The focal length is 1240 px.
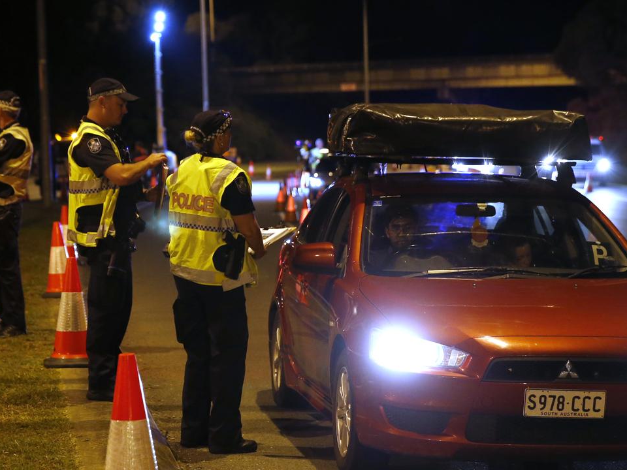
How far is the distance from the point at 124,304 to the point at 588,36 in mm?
66259

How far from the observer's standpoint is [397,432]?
5593 millimetres

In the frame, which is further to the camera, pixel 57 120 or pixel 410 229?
pixel 57 120

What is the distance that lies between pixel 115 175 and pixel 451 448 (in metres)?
3.19

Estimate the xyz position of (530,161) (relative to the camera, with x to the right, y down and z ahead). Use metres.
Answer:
(1.33, -0.45, 7.60)

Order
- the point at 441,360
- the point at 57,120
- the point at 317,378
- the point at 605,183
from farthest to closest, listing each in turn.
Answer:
the point at 57,120 → the point at 605,183 → the point at 317,378 → the point at 441,360

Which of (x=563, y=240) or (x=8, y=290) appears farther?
(x=8, y=290)

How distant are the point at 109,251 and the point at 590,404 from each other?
12.1 ft

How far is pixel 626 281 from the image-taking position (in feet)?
20.9

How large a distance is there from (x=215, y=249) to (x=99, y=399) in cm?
191

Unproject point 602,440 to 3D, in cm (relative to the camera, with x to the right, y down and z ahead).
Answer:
(128, 91, 549)

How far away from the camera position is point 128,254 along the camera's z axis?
8120 millimetres

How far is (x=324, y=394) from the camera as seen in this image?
6.66 metres

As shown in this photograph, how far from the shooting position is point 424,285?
20.2 feet

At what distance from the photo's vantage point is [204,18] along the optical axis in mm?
51072

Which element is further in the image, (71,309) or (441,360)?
(71,309)

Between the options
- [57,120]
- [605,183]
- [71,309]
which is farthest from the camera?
[57,120]

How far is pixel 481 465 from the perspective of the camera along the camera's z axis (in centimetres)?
647

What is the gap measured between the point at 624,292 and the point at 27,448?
3205 mm

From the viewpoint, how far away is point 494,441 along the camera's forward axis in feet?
18.0

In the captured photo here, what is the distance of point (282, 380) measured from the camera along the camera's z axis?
25.6ft

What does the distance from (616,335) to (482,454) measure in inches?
32.1

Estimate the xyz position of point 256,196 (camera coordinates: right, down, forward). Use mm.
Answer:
(-1749, -1190, 37973)
